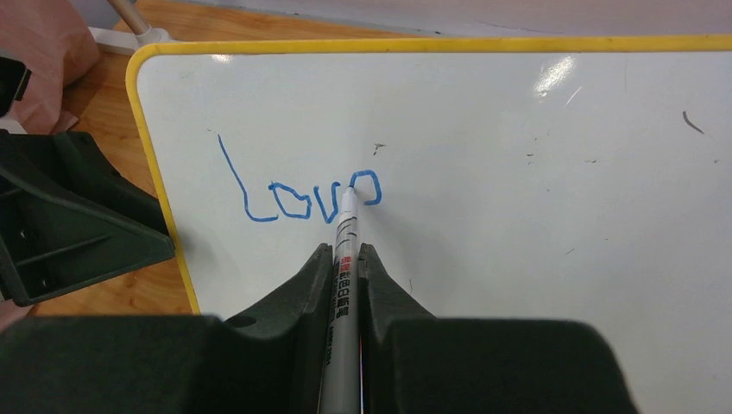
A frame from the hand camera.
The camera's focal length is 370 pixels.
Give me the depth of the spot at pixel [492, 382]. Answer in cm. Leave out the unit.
3.1
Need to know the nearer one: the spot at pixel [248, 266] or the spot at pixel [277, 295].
spot at pixel [277, 295]
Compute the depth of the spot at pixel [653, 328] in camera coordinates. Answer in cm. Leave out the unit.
20.0
